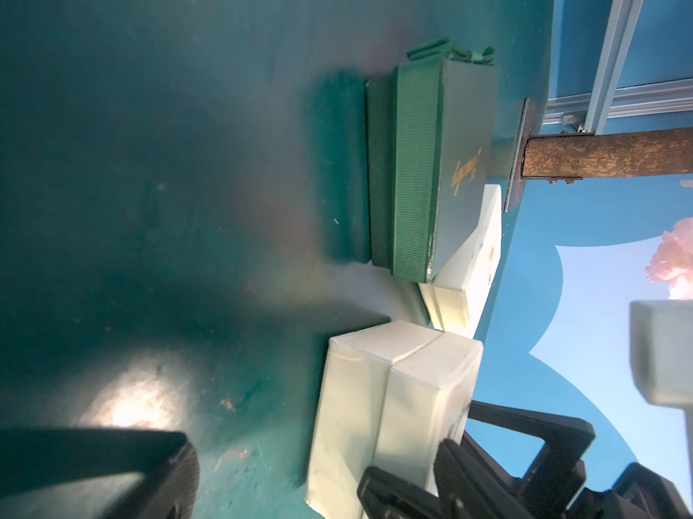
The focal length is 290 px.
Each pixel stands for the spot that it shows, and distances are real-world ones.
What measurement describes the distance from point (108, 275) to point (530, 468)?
215mm

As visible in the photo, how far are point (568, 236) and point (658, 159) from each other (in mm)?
210

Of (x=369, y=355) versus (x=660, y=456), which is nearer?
(x=369, y=355)

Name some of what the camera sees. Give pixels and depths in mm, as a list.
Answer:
- dark green box [413,170]: 127 mm
- plain white box [467,269]: 201 mm

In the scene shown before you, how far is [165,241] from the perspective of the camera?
0.223 ft

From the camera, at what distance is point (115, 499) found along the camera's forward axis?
6.7cm

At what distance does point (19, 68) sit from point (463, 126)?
0.453ft

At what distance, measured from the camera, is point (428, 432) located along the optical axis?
0.114 metres

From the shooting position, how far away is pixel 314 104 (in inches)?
3.98

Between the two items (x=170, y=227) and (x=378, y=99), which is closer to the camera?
(x=170, y=227)

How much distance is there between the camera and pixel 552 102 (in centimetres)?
62.0

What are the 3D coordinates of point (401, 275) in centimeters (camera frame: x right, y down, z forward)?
(2.6, 0.8, 14.8)

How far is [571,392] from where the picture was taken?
603 mm

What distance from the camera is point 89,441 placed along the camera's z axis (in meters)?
0.060

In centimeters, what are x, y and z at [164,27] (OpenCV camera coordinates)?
(-3.9, -4.6, 6.1)

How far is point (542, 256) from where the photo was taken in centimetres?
61.1

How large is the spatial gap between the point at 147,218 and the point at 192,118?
25 mm

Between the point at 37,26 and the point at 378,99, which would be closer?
the point at 37,26
